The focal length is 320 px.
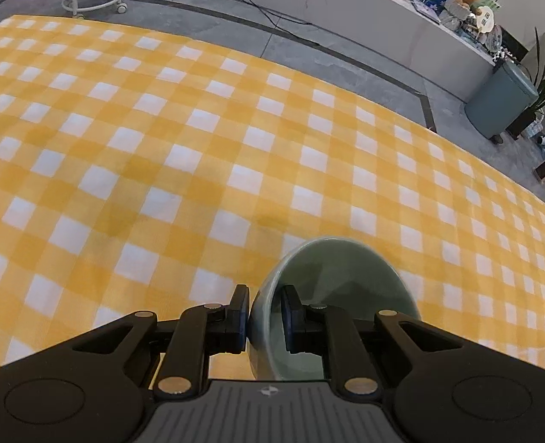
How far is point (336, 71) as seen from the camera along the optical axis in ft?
3.771

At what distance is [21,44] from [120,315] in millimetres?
410

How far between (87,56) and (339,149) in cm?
33.3

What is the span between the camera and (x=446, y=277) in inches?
12.41

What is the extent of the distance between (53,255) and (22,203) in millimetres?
62

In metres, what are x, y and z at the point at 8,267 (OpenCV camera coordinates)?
(-0.211, 0.038, 0.188)

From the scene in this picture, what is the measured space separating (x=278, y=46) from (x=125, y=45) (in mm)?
938

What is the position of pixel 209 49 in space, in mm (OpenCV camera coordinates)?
(-83, -227, 371)

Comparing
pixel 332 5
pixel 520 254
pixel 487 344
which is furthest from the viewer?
pixel 332 5

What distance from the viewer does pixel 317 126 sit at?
35.6 centimetres

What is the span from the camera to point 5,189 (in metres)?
0.213

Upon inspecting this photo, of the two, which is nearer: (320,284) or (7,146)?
(320,284)

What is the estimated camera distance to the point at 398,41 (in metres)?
1.270

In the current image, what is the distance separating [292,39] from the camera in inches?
46.39

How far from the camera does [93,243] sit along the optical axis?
0.730 ft

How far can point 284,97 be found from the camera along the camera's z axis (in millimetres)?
364

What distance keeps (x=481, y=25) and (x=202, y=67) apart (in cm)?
164.1

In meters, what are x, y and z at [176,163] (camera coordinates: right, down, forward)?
(-0.087, -0.053, 0.279)

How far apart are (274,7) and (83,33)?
47.66 inches

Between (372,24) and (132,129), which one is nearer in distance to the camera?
(132,129)

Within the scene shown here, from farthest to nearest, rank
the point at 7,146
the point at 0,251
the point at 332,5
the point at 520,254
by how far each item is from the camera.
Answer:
the point at 332,5 → the point at 520,254 → the point at 7,146 → the point at 0,251

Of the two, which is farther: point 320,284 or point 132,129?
point 132,129

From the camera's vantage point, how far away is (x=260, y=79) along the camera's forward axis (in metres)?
0.368
